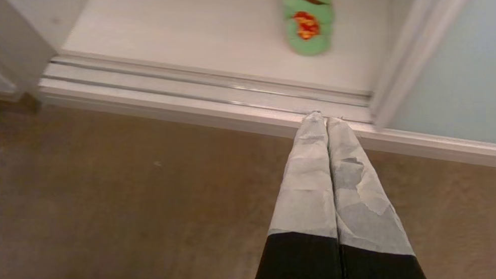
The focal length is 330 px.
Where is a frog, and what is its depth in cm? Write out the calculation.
Location: (309, 17)
Edges: (285, 19), (333, 14)
Apparent size = √((333 − 285)² + (19 − 14)²) = 48 px
Real size ≈ 11.4 cm
Depth = focal length × real size ÷ apparent size = 330 × 11.4 ÷ 48 = 78.4 cm
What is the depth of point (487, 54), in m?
0.46
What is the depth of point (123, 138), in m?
0.74
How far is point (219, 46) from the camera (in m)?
0.76
